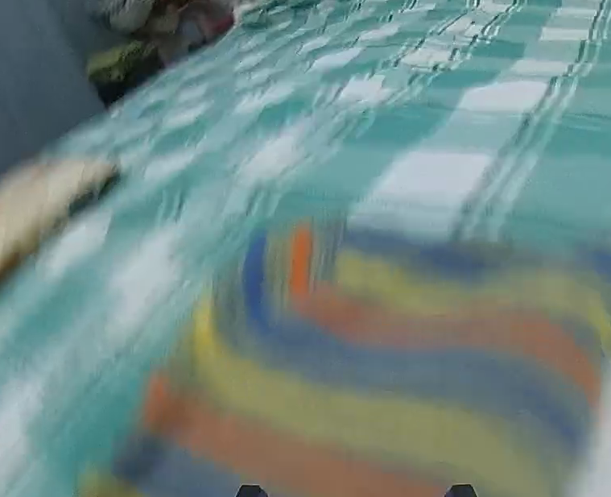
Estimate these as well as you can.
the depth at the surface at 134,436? ~23.5 centimetres.
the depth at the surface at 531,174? ~31.6 centimetres.
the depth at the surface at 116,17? ~188.9 centimetres.
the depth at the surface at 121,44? ~197.6 centimetres.
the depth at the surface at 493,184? ~31.8 centimetres.
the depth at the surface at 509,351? ~19.9 centimetres.
